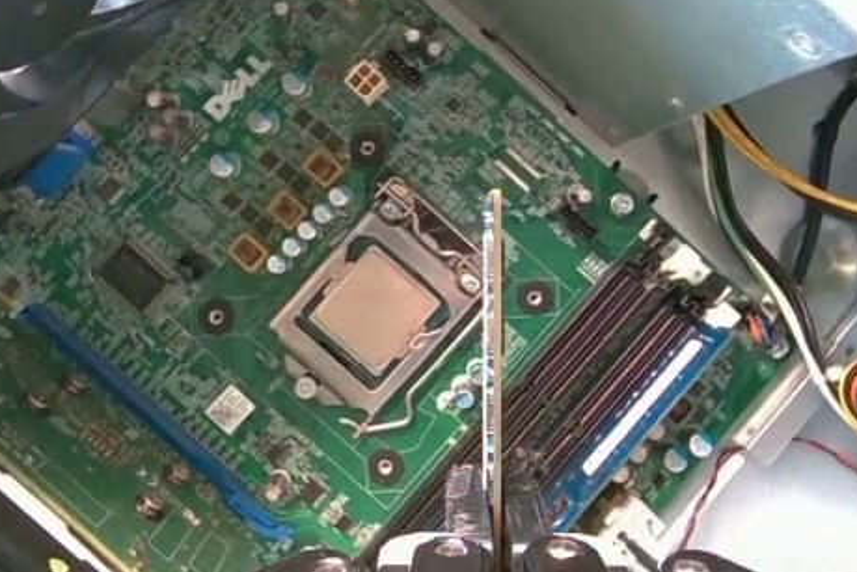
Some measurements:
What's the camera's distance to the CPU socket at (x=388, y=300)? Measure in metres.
0.242 metres
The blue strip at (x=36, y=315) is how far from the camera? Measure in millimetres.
232 millimetres
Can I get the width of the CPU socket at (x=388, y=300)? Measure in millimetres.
67 millimetres
